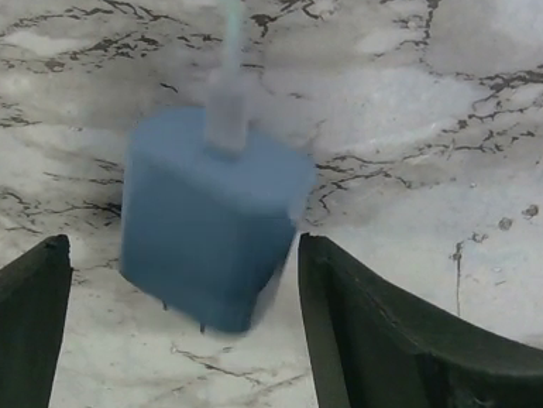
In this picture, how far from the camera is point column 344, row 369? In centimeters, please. 10.8 cm
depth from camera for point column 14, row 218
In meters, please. 0.158 m
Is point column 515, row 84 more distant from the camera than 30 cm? no
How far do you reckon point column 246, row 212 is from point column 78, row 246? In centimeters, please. 6.6 cm
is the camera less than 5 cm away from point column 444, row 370 no
